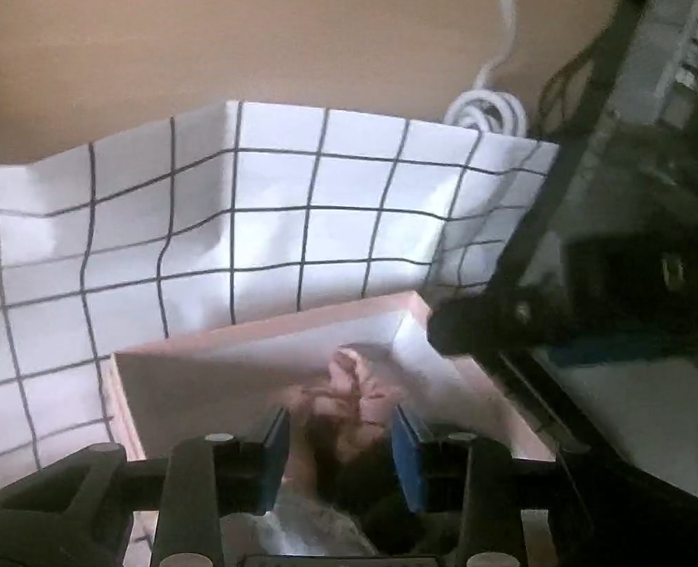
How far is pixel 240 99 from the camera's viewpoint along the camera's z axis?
10.30 inches

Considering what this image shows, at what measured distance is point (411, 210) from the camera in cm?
33.4

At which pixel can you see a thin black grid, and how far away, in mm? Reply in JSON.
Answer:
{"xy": [268, 219], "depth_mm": 311}

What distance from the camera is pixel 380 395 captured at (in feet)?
1.02

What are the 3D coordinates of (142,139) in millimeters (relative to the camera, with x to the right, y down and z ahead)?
(-94, -66, 220)

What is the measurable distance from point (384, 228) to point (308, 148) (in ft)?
0.27

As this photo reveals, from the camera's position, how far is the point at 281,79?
0.27 metres

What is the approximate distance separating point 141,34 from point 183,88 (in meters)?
0.04

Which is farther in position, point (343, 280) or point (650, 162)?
point (343, 280)

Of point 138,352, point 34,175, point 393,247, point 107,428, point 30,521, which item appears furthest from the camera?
point 393,247

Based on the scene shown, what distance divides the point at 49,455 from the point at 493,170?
0.32m

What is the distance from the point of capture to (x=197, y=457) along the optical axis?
8.9cm

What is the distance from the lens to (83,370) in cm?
26.0

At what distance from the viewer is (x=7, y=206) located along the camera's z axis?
0.18 m

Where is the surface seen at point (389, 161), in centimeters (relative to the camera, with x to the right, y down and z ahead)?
(2.4, -7.2, 30.4)

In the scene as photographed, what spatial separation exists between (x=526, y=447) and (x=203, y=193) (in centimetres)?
22.5

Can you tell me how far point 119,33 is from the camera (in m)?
0.21

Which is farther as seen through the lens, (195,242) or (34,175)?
(195,242)
